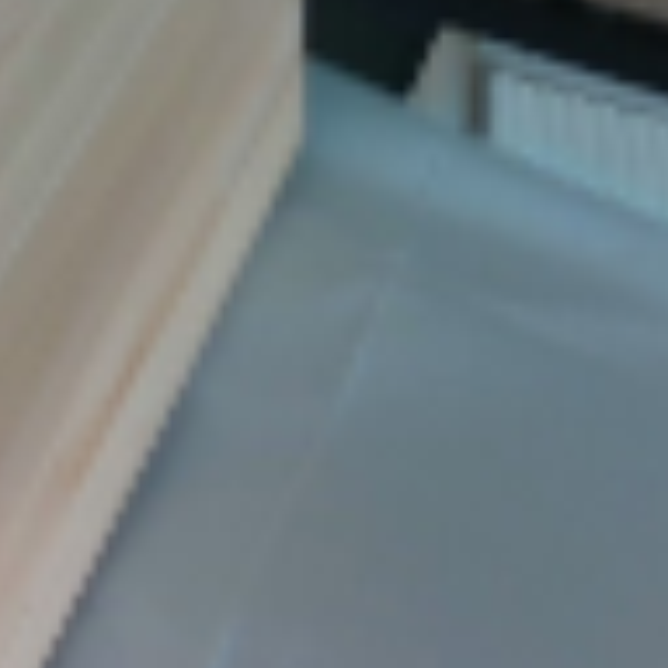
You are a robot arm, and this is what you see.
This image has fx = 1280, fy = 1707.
**Tell me the distance from the viewpoint to the spot at pixel (213, 360). Report lengths in inches.**
33.0 inches or so.

**From this vantage point, how far off is the spot at pixel (120, 36) in inches?**
Somewhere near 25.2 inches.

**How far off is the spot at pixel (78, 172) from whoever took this picture in inches?**
Estimated at 24.7 inches.

**How far is the spot at pixel (120, 172) away from the spot at pixel (213, 360) in inches?**
They're about 7.4 inches apart.

